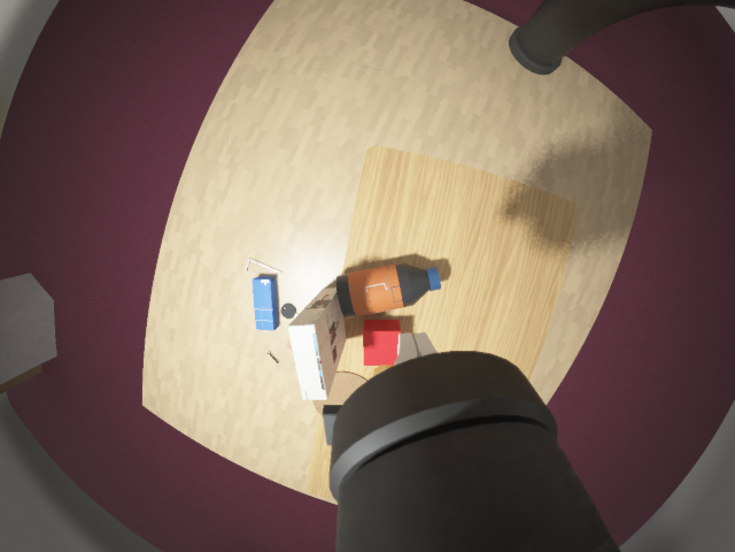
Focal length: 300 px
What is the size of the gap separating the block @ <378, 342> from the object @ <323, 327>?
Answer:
2.7cm.
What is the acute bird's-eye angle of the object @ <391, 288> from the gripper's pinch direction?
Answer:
12°.
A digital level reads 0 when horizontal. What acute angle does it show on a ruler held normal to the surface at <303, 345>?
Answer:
90°.
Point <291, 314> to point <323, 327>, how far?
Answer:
14.6cm.
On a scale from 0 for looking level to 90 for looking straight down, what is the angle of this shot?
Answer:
80°.
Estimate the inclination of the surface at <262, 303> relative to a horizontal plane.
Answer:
0°.
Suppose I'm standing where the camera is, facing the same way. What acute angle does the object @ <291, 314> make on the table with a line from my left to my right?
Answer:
40°.
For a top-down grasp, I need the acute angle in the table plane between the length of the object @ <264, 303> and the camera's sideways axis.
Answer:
90°.
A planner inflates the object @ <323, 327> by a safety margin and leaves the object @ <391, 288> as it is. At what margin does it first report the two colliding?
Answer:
0.5cm.
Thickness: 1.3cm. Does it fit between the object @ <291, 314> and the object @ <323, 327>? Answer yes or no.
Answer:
Yes.
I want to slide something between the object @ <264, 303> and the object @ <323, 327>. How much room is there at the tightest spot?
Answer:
6.8cm.
